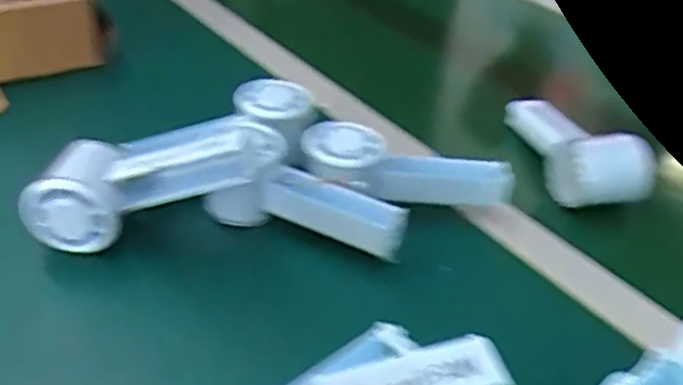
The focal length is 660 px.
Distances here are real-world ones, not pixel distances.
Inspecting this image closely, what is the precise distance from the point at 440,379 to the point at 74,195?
0.255 m

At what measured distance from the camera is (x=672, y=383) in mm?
338

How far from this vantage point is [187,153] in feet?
1.415

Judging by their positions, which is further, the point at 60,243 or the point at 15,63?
the point at 15,63

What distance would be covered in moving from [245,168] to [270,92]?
0.118 meters

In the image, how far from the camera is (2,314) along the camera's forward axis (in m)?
0.896

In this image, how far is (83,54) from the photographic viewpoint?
71.2 centimetres

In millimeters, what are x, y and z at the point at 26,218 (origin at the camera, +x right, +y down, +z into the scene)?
(-209, 17, 439)

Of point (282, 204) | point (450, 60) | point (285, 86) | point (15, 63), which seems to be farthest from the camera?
point (450, 60)

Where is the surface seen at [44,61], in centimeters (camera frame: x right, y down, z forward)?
(-31.6, -14.0, 70.5)

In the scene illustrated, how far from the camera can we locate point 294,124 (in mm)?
508

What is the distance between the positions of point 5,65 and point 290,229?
15.63 inches

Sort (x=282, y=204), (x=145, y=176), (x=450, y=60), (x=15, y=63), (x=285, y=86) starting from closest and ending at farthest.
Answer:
(x=145, y=176) < (x=282, y=204) < (x=285, y=86) < (x=15, y=63) < (x=450, y=60)

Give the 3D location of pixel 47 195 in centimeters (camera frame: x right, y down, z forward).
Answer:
(-18.7, 0.2, 42.1)

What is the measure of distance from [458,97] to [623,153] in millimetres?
1827

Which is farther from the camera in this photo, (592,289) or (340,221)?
(592,289)

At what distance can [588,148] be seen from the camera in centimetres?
52.6

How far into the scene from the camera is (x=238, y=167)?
43.9cm

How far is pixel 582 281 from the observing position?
0.594 meters

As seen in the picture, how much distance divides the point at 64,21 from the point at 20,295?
0.418m

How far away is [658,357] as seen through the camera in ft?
1.051

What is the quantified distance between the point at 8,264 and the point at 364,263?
1.904ft

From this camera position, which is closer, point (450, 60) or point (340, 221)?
point (340, 221)
